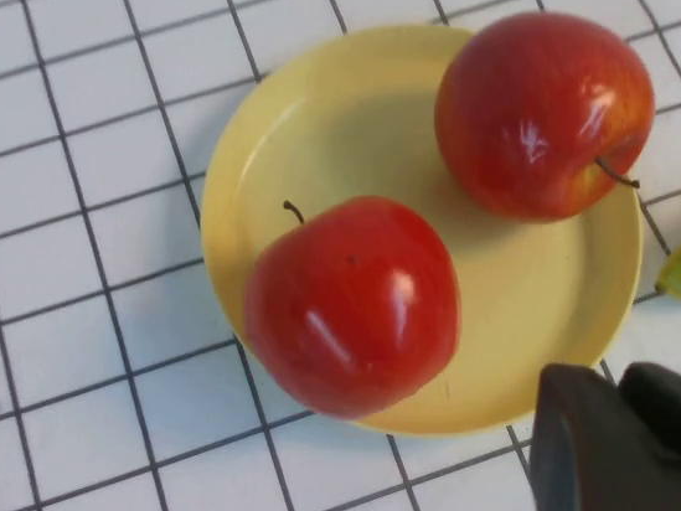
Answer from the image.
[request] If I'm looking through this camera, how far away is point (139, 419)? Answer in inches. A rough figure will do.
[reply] 12 inches.
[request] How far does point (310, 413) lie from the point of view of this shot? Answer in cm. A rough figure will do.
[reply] 31 centimeters.
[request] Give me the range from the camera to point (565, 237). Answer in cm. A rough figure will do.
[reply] Approximately 33 centimeters.
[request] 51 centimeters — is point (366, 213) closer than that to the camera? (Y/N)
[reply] Y
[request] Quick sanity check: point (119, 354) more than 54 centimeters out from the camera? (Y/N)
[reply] N
